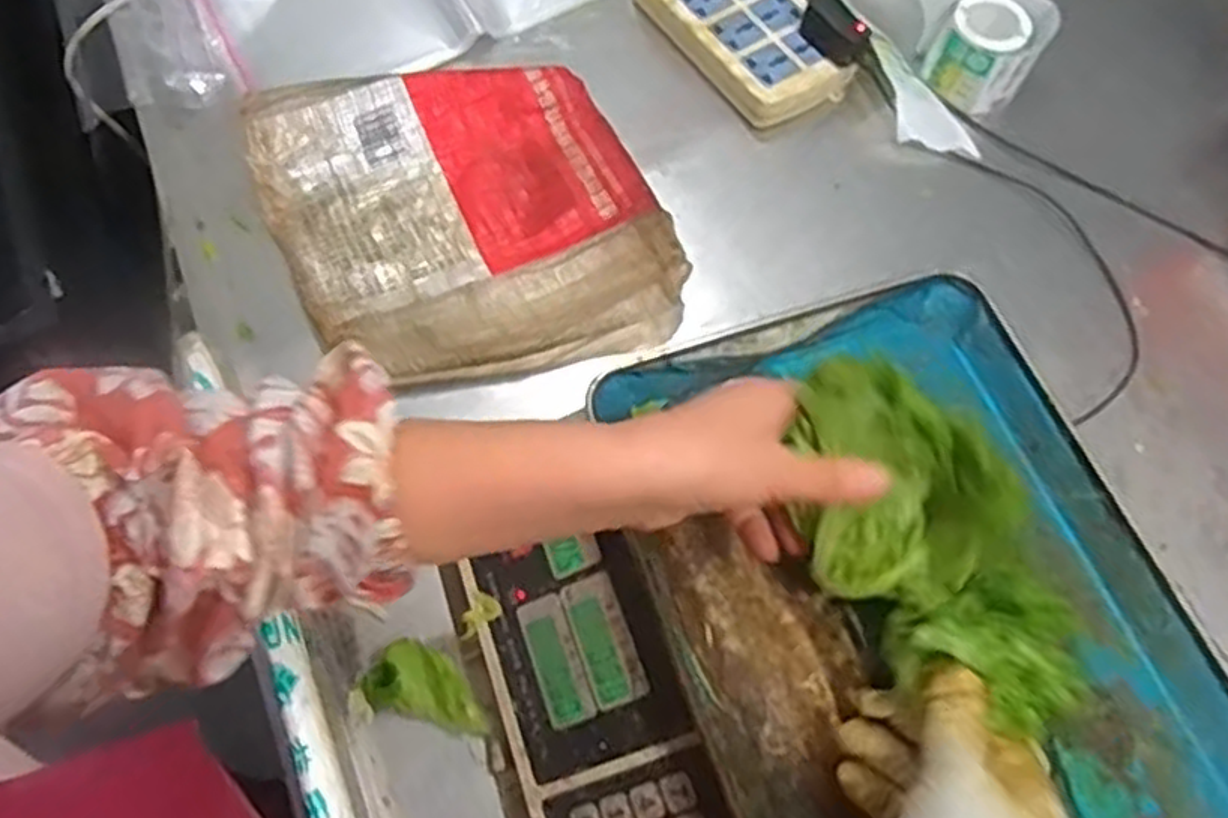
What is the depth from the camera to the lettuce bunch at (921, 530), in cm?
40.1
